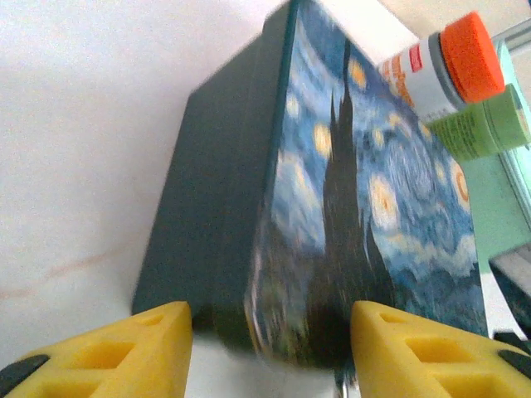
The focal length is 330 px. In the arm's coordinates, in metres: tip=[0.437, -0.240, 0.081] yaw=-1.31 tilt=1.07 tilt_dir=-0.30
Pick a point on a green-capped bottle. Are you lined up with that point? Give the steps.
Green-capped bottle: at (481, 124)
Where the gripper would land, going straight down: (272, 318)
Gap right in the picture ≈ 0.194 m
Gap up in the picture ≈ 0.138 m
Picture right, in the arm's axes = (cos(yaw), sin(yaw)) = (cos(-1.31), sin(-1.31)) = (0.258, -0.966)
Picture up, in the arm's axes = (-sin(yaw), cos(yaw)) = (0.966, 0.258)
Move = gap right × picture right + gap up × picture up = 0.194 × (0.258, -0.966) + 0.138 × (0.966, 0.258) = (0.183, -0.152) m
Target = tip + move = (0.437, -0.240) + (0.183, -0.152) = (0.620, -0.392) m
Length of the move = √(0.183² + (-0.152)²) = 0.238 m
Lined up (within 0.02 m)? 0.238 ≥ 0.02, so no
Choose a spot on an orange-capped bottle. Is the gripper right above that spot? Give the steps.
Orange-capped bottle: at (452, 62)
Where the gripper would land, going straight down: (272, 318)
Gap right in the picture ≈ 0.109 m
Gap up in the picture ≈ 0.138 m
Picture right, in the arm's axes = (cos(yaw), sin(yaw)) = (cos(-1.31), sin(-1.31)) = (0.258, -0.966)
Picture up, in the arm's axes = (-sin(yaw), cos(yaw)) = (0.966, 0.258)
Move = gap right × picture right + gap up × picture up = 0.109 × (0.258, -0.966) + 0.138 × (0.966, 0.258) = (0.161, -0.070) m
Target = tip + move = (0.437, -0.240) + (0.161, -0.070) = (0.598, -0.310) m
Length of the move = √(0.161² + (-0.070)²) = 0.176 m
Lined up (within 0.02 m)? 0.176 ≥ 0.02, so no
